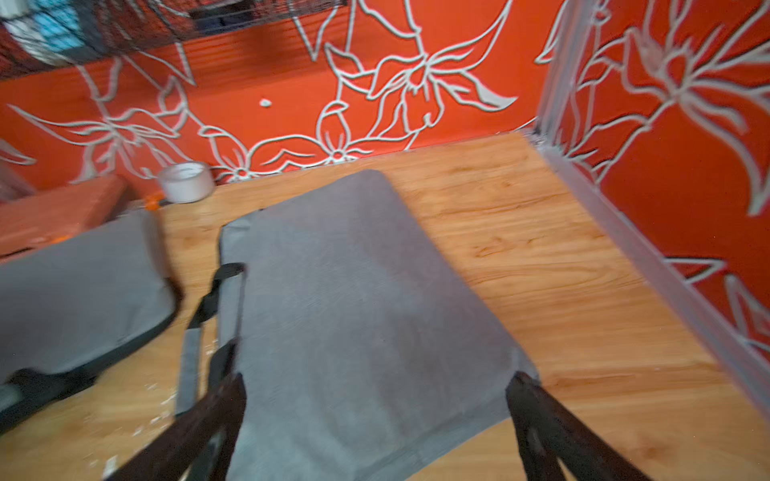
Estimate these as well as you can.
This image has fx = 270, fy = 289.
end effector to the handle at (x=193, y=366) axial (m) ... 0.177
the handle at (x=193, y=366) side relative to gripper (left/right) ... left
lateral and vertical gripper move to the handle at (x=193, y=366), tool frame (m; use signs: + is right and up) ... (-0.242, -0.204)
